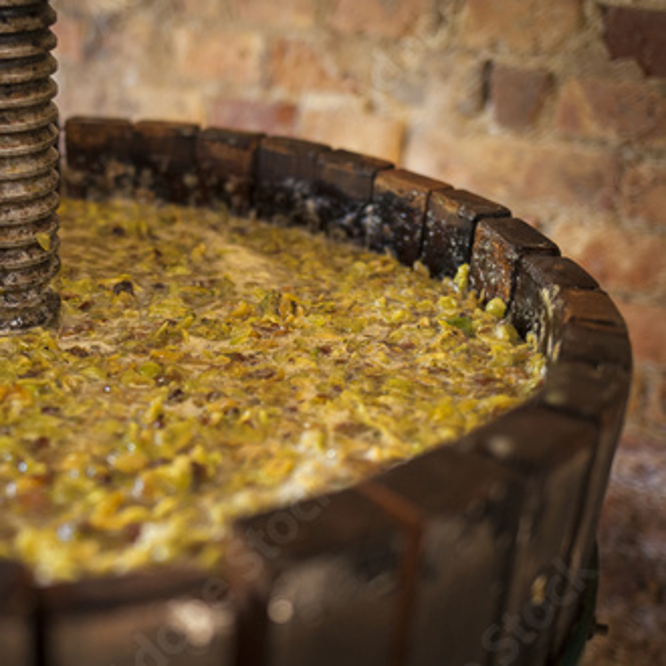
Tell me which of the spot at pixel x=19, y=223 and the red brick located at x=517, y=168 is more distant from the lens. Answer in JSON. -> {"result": "red brick located at x=517, y=168"}
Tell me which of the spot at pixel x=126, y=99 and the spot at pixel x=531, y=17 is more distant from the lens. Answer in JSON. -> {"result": "spot at pixel x=126, y=99"}
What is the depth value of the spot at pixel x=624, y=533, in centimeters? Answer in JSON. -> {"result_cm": 162}
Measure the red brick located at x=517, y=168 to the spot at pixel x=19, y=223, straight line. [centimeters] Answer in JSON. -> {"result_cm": 66}
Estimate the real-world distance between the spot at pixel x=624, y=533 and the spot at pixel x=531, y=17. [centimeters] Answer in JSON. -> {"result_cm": 54}
